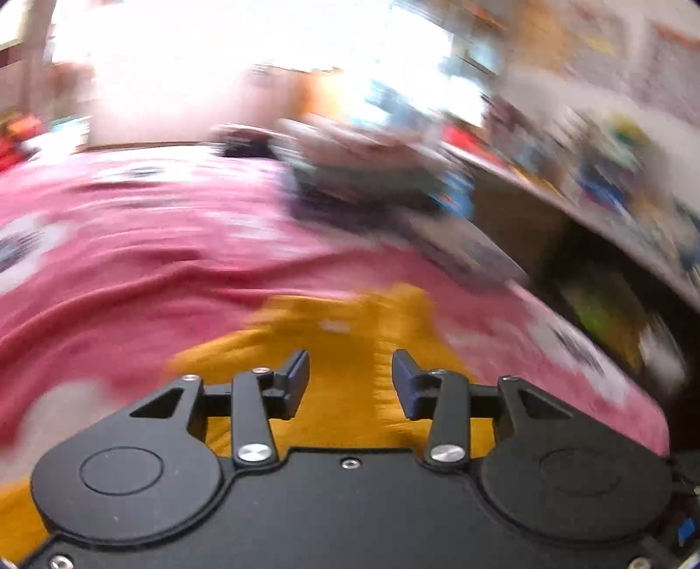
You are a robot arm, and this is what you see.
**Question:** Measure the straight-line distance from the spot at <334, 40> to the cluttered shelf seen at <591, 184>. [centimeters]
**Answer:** 241.2 centimeters

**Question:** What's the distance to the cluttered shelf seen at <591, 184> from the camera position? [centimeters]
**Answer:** 100.2 centimeters

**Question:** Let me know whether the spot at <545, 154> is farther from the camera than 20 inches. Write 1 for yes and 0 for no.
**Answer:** 1

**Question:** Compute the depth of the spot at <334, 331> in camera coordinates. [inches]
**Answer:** 10.5 inches

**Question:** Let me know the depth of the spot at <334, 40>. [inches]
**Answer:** 89.8 inches

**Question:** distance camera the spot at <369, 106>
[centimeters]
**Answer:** 186.3 centimeters

